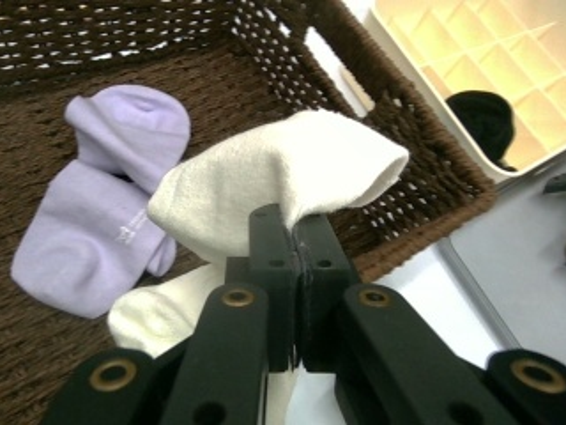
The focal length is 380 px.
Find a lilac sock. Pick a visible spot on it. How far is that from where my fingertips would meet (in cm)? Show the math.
Where the fingertips would meet: pixel (283, 234), depth: about 11.2 cm
Lilac sock: pixel (130, 121), depth: about 30.3 cm
Forward = object depth - fingertip depth = 30.3 - 11.2 = 19.1 cm
Right of the fingertips: about -10.3 cm
Down from the fingertips: about -7.8 cm
Total distance = sqrt(forward^2 + right^2 + down^2) = sqrt(19.1^2 + (-10.3)^2 + (-7.8)^2) = 23.1 cm
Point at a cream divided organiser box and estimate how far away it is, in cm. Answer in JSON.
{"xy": [533, 50], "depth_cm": 43.9}
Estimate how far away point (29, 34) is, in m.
0.273
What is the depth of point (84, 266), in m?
0.248
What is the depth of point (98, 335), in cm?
24.4
